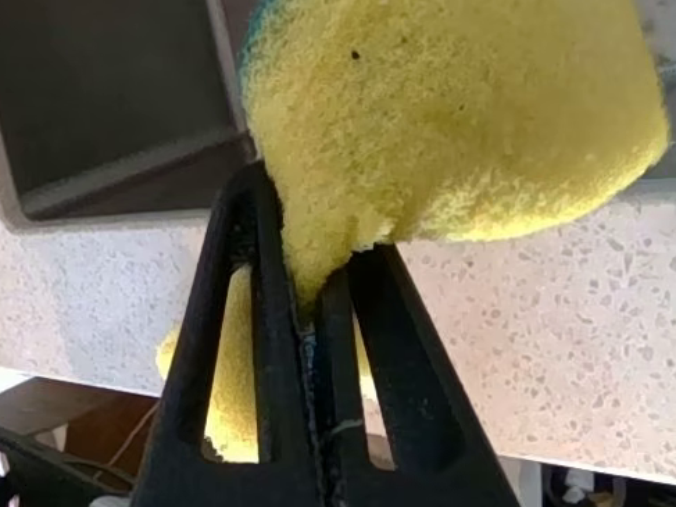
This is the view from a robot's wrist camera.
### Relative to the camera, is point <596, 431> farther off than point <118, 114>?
No

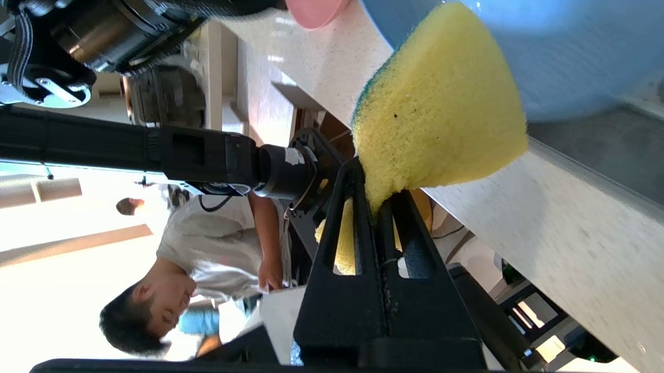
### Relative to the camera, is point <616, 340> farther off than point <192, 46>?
No

